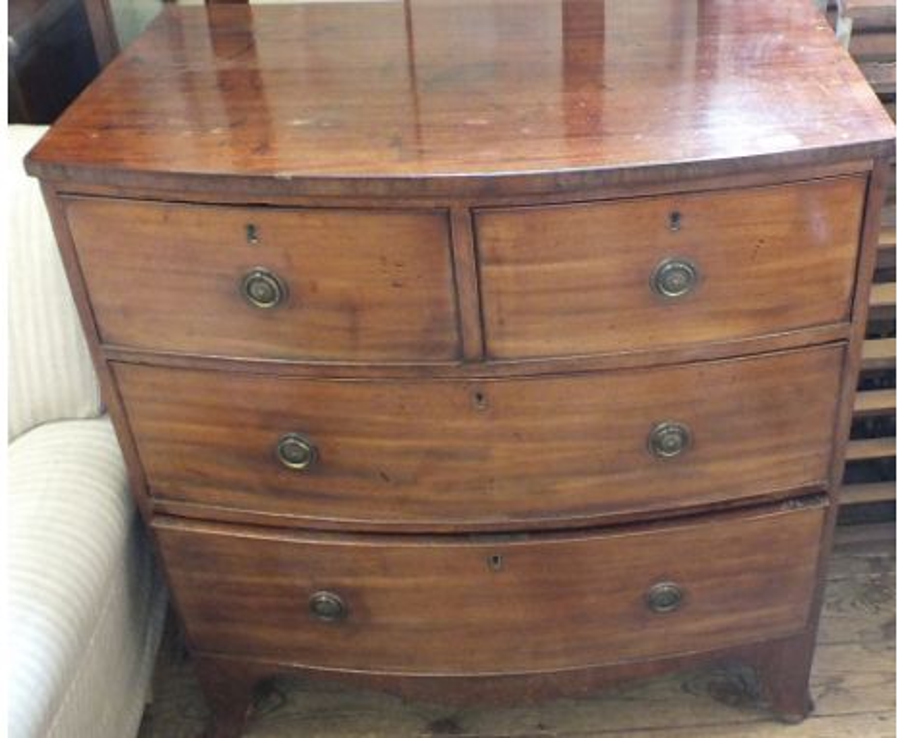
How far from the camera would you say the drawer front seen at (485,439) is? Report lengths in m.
2.03 metres
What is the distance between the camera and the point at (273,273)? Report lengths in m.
1.92 metres
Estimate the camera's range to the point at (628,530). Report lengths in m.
2.12 metres
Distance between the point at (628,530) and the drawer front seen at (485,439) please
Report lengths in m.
0.23 metres
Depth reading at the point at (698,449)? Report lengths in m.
2.06 metres
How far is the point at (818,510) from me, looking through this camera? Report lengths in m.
2.13 metres
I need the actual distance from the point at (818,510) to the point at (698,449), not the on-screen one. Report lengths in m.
0.19 metres
